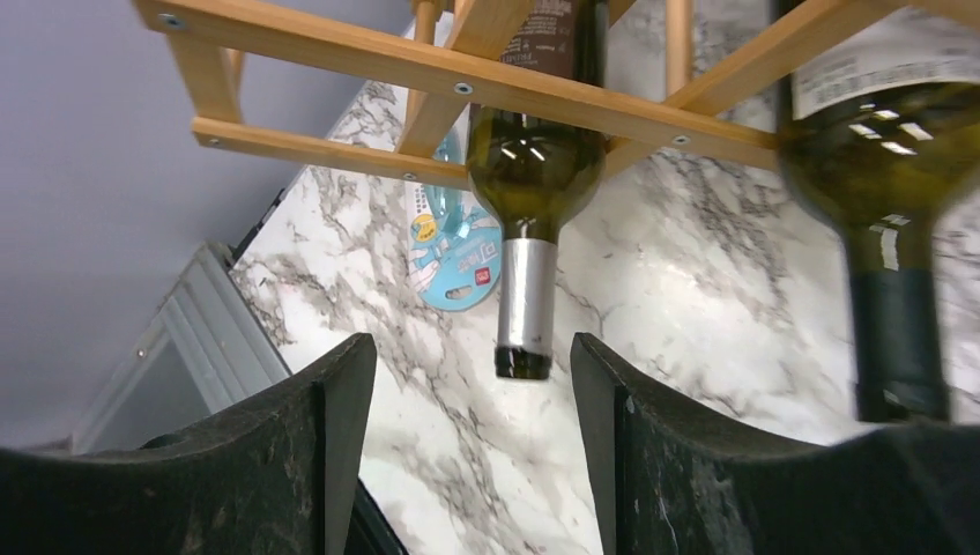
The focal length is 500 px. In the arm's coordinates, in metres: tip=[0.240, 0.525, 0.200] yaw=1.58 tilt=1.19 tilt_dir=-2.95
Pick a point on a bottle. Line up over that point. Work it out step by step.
Bottle: at (535, 158)
Going straight down, the gripper lands at: (611, 383)
Offset right in the picture ≈ -0.005 m
Offset up in the picture ≈ 0.100 m
Picture right, in the arm's axes = (cos(yaw), sin(yaw)) = (cos(1.58), sin(1.58)) = (-0.009, 1.000)
Picture up, in the arm's axes = (-sin(yaw), cos(yaw)) = (-1.000, -0.009)
Move = offset right × picture right + offset up × picture up = -0.005 × (-0.009, 1.000) + 0.100 × (-1.000, -0.009) = (-0.100, -0.006) m
New position = tip + move = (0.240, 0.525) + (-0.100, -0.006) = (0.140, 0.519) m
Length of the move = √((-0.100)² + (-0.006)²) = 0.100 m
Lined up before moving (within 0.02 m)? 0.100 ≥ 0.02, so no
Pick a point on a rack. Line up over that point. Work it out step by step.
Rack: at (454, 75)
Going straight down, the gripper lands at: (611, 383)
Offset right in the picture ≈ -0.013 m
Offset up in the picture ≈ 0.105 m
Picture right, in the arm's axes = (cos(yaw), sin(yaw)) = (cos(1.58), sin(1.58)) = (-0.009, 1.000)
Picture up, in the arm's axes = (-sin(yaw), cos(yaw)) = (-1.000, -0.009)
Move = offset right × picture right + offset up × picture up = -0.013 × (-0.009, 1.000) + 0.105 × (-1.000, -0.009) = (-0.105, -0.014) m
New position = tip + move = (0.240, 0.525) + (-0.105, -0.014) = (0.135, 0.511) m
Length of the move = √((-0.105)² + (-0.014)²) = 0.106 m
Lined up before moving (within 0.02 m)? 0.106 ≥ 0.02, so no
